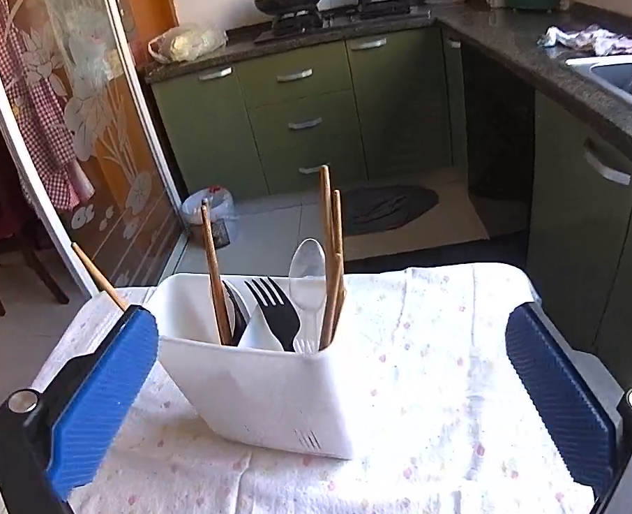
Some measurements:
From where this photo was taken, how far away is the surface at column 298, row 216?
80.0 in
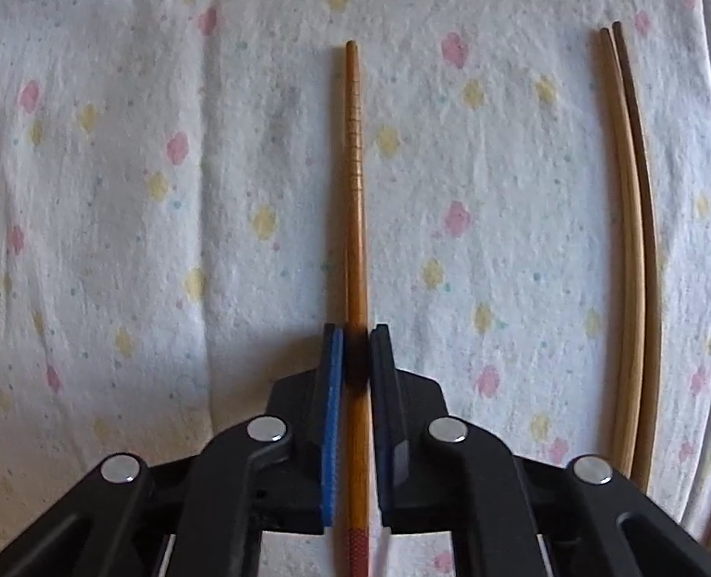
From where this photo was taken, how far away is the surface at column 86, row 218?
5.1 in
